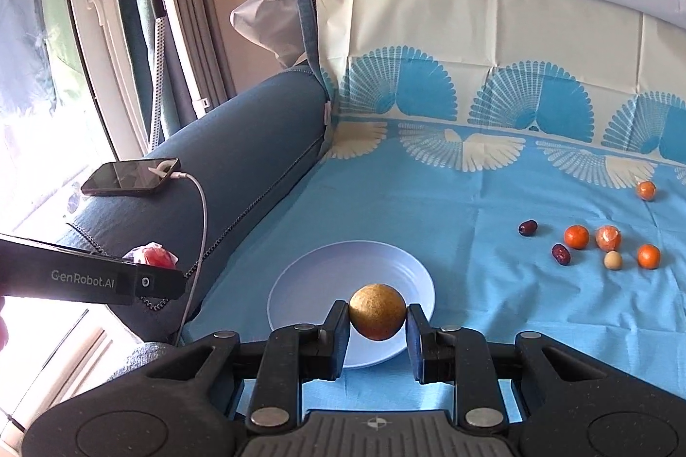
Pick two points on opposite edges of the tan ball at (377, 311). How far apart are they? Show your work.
True span ≈ 2.2 cm
Opposite edges: (377, 283), (377, 341)
Span in the image = 341 − 283 = 58 px
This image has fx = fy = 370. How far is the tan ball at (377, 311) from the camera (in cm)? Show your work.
Distance = focal length × true span / span in the image = 370 × 2.2 / 58 = 14.0 cm
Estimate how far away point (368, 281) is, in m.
0.463
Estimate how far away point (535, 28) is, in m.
0.608
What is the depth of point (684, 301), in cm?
35.8
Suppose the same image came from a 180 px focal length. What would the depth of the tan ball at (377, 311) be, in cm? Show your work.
Distance = focal length × true span / span in the image = 180 × 2.2 / 58 = 6.8 cm
